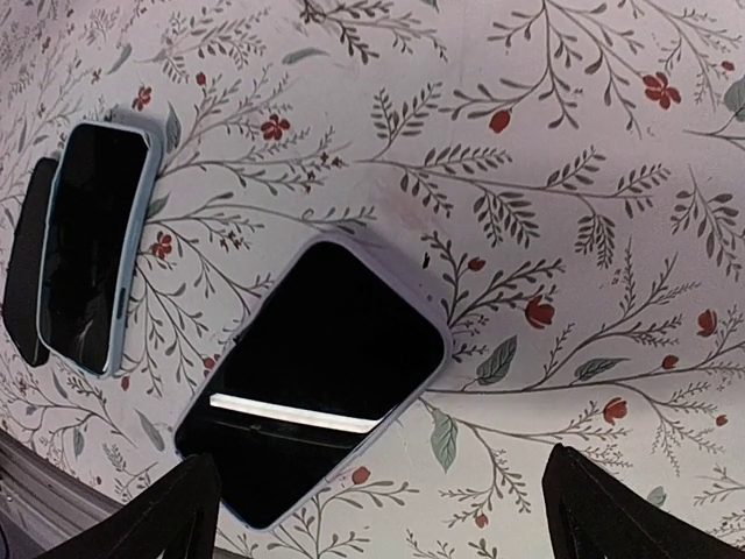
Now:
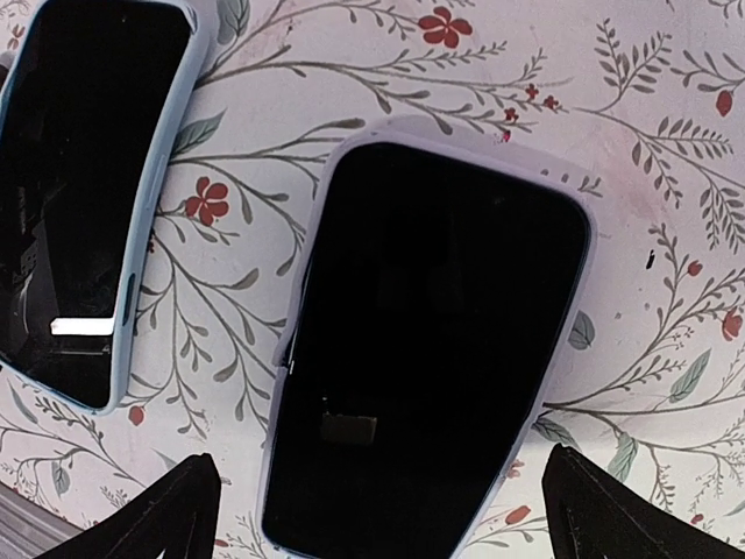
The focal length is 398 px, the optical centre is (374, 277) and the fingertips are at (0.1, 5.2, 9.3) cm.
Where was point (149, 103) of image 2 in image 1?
[130, 190]
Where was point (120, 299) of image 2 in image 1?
[115, 302]
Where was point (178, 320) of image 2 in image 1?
[148, 317]
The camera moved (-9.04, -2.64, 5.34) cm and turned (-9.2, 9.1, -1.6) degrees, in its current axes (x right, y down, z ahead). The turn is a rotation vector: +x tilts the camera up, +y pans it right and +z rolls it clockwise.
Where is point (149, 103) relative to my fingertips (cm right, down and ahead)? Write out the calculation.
Same point in image 1: (130, 190)
Lens distortion: too large to triangulate
Estimated depth ≈ 9.6 cm
Right of the camera ≈ -6.6 cm
Down from the camera ≈ -5.1 cm
From the fingertips = (right, down, depth) - fingertips = (-6.6, -5.1, 9.6) - (0.1, 5.2, 9.3) = (-6.7, -10.3, 0.3) cm
Would closing now pinch that exact spot? no
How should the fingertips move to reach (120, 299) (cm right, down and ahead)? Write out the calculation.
Same point in image 1: (115, 302)
Lens distortion: too large to triangulate
Estimated depth ≈ 11.1 cm
Right of the camera ≈ -8.3 cm
Down from the camera ≈ 0.7 cm
From the fingertips = (right, down, depth) - fingertips = (-8.3, 0.7, 11.1) - (0.1, 5.2, 9.3) = (-8.4, -4.5, 1.8) cm
Would closing now pinch that exact spot? no
